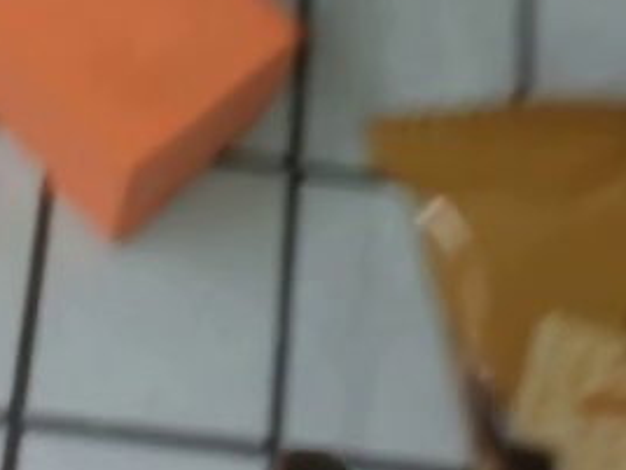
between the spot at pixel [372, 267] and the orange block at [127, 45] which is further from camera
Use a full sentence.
Comparing how far the spot at pixel [372, 267] and the orange block at [127, 45] are from the camera, the farther is the spot at pixel [372, 267].
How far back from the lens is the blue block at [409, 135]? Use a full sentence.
I don't see the blue block anywhere in the frame.
